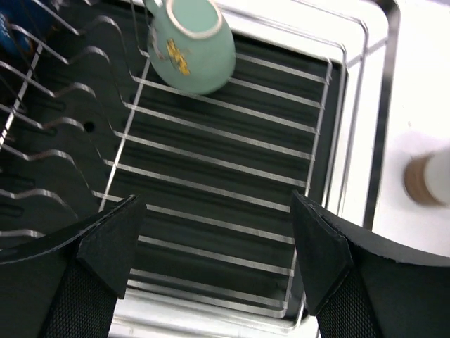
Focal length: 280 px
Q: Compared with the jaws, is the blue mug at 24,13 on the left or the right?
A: To grasp the blue mug at 24,13, the jaws have to slide left.
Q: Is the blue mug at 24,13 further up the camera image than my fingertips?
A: Yes.
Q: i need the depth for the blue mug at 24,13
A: Along the camera's viewing axis, the blue mug at 24,13 is 0.239 metres out.
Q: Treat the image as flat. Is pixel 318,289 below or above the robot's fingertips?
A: In the image, pixel 318,289 is below the robot's fingertips.
